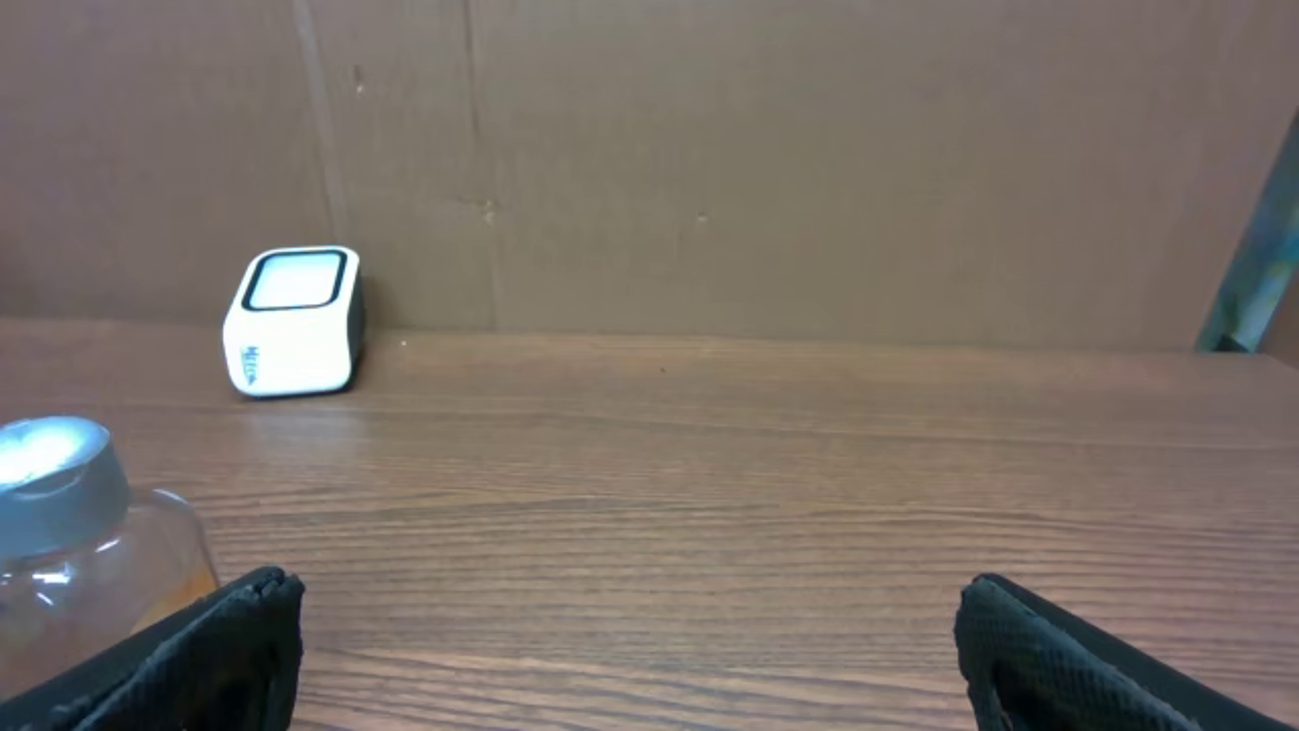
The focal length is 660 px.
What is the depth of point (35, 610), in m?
0.169
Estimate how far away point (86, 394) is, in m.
0.522
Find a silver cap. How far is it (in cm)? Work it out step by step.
Pixel: (65, 490)
Opposite edges: (64, 417), (64, 549)
Span in pixels = 549 - 417 = 132 px
Real span ~ 3.5 cm
Distance from the camera = focal length * real span / span in pixels = 660 * 3.5 / 132 = 17.5 cm
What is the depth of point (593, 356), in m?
0.591
